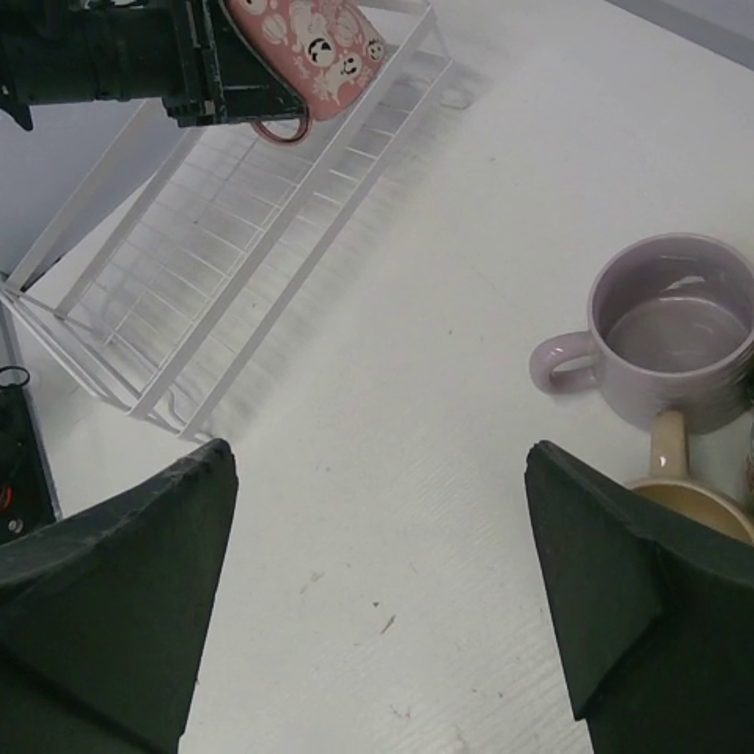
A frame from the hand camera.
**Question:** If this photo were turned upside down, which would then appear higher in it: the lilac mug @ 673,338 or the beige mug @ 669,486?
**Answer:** the beige mug

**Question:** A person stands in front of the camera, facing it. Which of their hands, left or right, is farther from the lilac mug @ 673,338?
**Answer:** right

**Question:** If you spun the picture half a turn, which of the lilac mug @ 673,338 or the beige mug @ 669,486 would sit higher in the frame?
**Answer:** the beige mug

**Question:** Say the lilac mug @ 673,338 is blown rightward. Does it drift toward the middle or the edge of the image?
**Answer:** the edge

